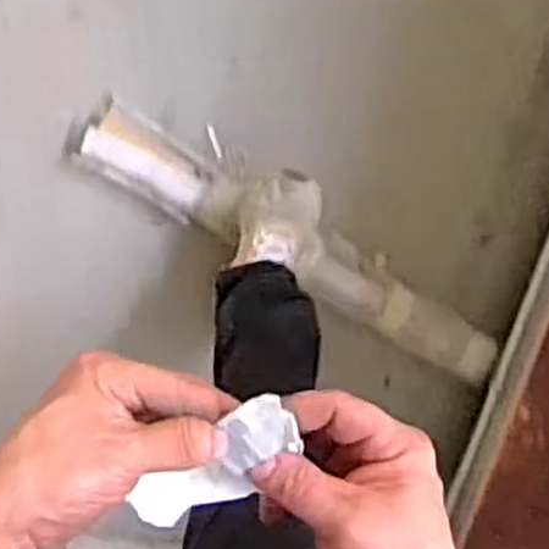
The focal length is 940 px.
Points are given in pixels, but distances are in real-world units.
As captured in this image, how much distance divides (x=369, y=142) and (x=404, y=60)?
0.16 m

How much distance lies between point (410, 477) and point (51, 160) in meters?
1.11

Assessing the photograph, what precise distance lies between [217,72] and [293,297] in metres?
0.49

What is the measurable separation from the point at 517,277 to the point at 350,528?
3.678 ft

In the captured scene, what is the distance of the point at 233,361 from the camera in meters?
1.22

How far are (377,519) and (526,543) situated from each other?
110.4 cm

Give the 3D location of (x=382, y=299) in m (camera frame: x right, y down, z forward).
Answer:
(0.173, 0.042, 1.530)

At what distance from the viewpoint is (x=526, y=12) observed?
1.62 metres

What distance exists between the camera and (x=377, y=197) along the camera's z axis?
5.247 ft

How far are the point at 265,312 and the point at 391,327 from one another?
0.34 meters

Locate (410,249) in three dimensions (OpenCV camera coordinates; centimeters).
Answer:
(22.3, -4.0, 157.5)

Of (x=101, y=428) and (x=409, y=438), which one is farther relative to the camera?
(x=409, y=438)

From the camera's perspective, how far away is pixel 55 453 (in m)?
0.43

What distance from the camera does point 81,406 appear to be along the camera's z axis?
44.0 centimetres

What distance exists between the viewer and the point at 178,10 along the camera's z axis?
1602 millimetres

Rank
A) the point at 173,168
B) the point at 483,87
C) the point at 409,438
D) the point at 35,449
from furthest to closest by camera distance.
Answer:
the point at 483,87
the point at 173,168
the point at 409,438
the point at 35,449

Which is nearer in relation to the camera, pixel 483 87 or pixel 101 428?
pixel 101 428

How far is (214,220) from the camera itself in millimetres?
1458

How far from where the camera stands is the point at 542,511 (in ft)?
4.84

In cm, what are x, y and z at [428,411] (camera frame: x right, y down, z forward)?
(24.3, 21.8, 149.6)

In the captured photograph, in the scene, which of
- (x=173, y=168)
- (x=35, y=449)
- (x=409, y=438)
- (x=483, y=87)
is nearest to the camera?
(x=35, y=449)

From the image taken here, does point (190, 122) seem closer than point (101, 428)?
No

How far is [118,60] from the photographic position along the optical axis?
153.9 cm
